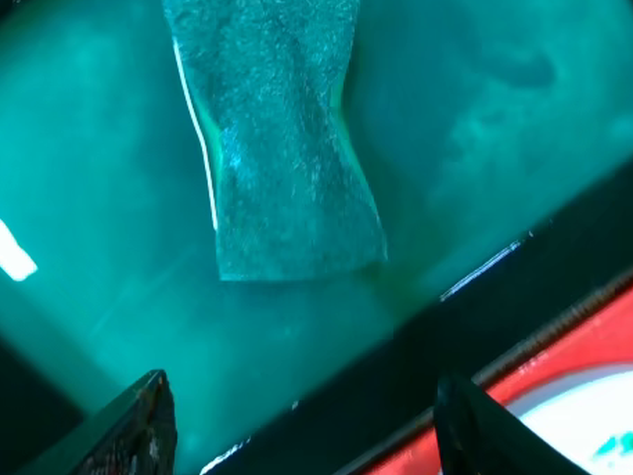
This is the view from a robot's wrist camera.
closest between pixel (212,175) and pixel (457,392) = pixel (457,392)
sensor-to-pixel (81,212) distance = 16 centimetres
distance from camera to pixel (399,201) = 17 centimetres
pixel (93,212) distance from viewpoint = 16 centimetres
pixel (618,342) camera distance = 19 centimetres
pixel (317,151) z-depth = 13 centimetres
